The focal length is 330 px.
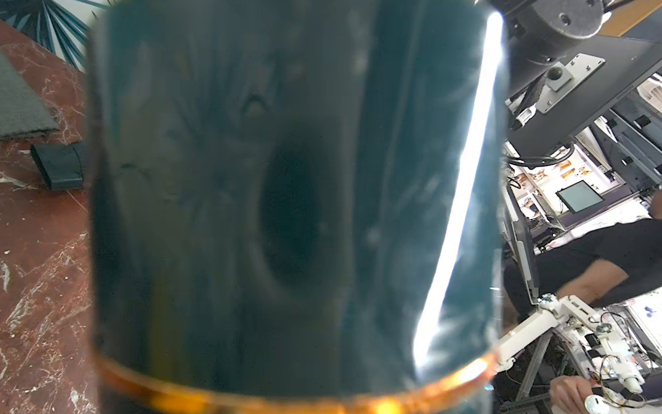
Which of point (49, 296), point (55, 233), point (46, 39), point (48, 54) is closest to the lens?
point (49, 296)

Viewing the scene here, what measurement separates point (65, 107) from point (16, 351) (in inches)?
15.00

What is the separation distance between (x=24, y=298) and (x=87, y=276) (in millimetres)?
72

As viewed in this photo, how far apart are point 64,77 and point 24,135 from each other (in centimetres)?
16.3

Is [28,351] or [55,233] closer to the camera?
[28,351]

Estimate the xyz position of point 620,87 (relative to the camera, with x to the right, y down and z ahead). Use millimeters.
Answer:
(463, -179, 616)

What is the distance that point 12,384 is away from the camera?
0.947 ft

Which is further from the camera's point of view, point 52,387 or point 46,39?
point 46,39

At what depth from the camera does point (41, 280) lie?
35.6cm

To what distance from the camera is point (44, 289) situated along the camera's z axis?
1.159ft

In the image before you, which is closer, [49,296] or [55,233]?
[49,296]

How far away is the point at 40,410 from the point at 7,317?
0.10m

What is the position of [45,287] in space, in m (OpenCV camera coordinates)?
(-0.351, 0.092, 0.354)

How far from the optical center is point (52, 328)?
340mm

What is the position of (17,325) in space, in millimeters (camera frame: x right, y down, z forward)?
(-351, 124, 316)

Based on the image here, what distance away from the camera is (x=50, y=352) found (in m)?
0.33

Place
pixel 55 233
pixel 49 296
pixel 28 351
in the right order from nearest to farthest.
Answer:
pixel 28 351
pixel 49 296
pixel 55 233

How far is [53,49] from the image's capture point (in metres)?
0.60

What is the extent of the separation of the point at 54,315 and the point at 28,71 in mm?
397

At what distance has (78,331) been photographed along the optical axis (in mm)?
357

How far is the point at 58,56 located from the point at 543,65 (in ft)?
2.62

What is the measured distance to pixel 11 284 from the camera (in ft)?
1.09

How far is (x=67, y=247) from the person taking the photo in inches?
15.66
